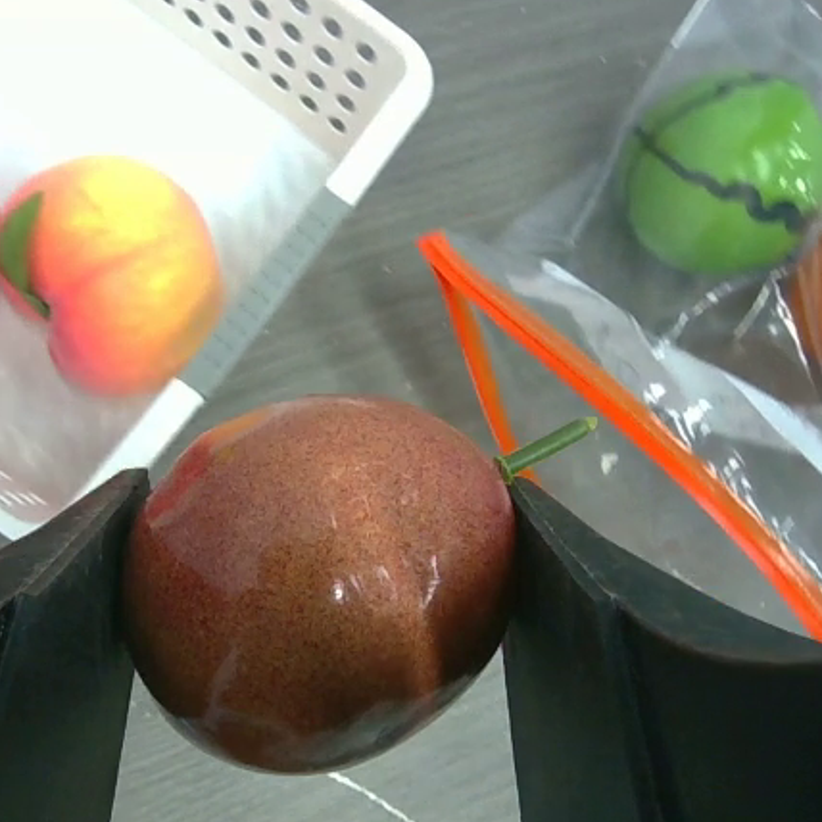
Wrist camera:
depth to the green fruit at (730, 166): 28.9cm
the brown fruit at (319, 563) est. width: 5.9cm
